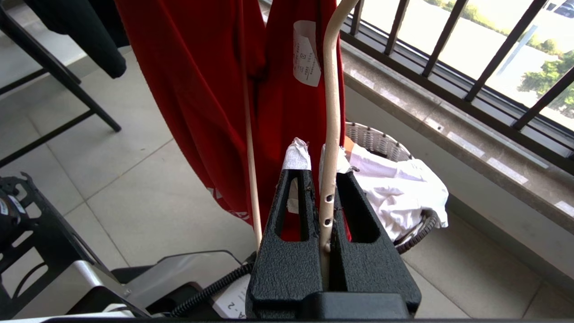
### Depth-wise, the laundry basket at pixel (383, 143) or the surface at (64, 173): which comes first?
the laundry basket at pixel (383, 143)

